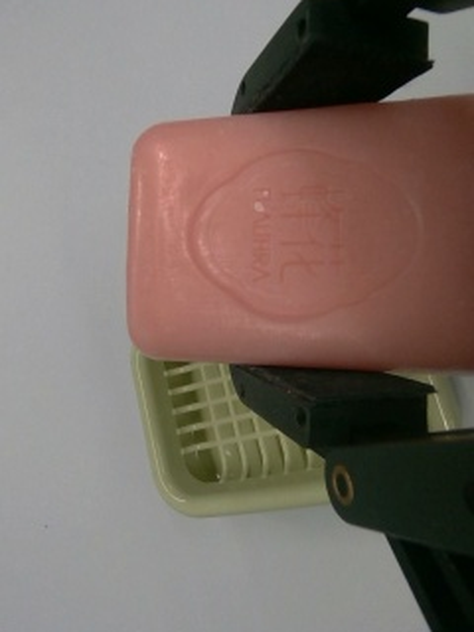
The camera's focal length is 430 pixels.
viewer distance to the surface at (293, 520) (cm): 19.1
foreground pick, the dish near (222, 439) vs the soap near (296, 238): soap
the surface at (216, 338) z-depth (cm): 8.3
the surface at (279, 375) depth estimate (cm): 8.0
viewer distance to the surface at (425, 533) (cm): 5.2
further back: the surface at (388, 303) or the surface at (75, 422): surface at (75, 422)
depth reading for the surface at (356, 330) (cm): 7.7
